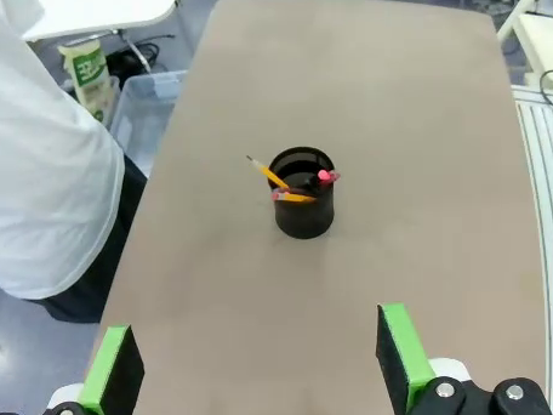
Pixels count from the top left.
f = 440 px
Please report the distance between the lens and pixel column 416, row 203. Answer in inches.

24.0 in

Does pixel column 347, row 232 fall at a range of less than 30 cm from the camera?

No

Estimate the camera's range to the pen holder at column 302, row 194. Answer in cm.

52.9 cm

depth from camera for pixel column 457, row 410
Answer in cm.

9.1 cm

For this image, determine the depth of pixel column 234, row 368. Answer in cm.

51.8 cm

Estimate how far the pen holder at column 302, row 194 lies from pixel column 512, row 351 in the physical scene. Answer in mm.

339 mm

